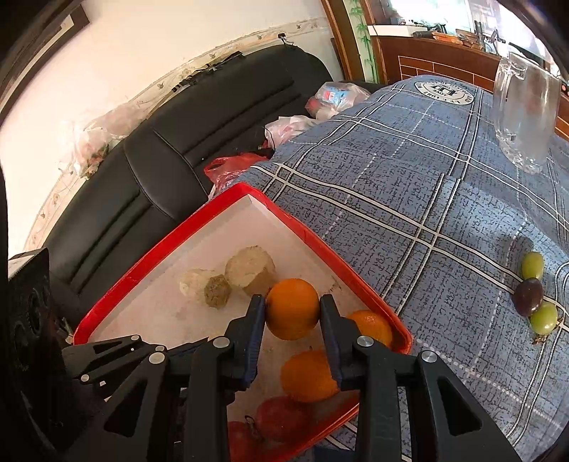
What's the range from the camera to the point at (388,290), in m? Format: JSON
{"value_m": 0.14}

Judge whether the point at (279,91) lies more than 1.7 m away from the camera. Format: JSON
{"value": false}

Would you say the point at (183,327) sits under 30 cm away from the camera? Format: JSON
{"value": true}

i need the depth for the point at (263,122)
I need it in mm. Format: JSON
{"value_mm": 831}

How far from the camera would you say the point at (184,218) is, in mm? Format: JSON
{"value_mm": 784}

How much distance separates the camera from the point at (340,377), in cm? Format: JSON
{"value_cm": 7}

